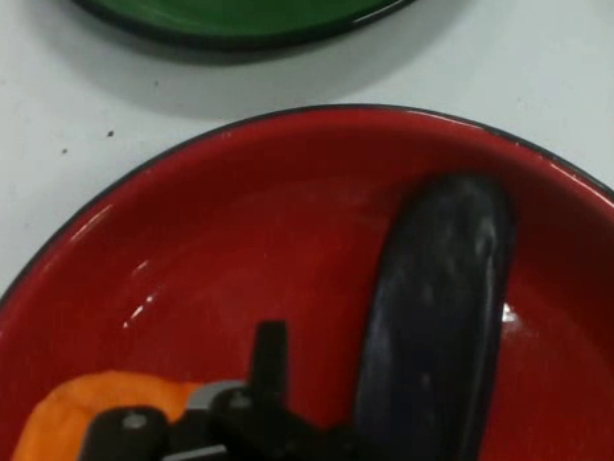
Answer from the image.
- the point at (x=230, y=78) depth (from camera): 13 inches
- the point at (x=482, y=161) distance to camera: 10 inches
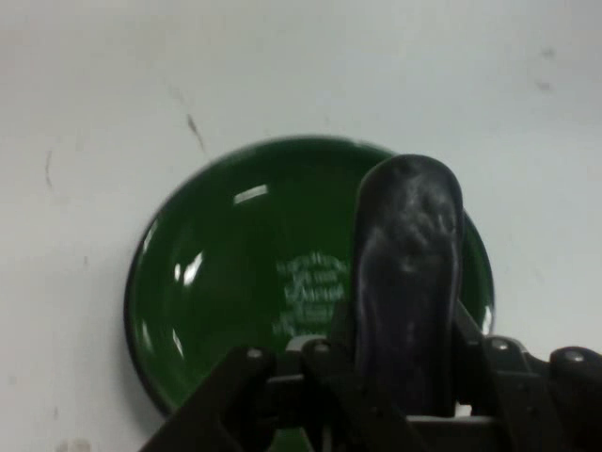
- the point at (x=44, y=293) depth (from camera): 15 inches
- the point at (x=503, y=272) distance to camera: 15 inches
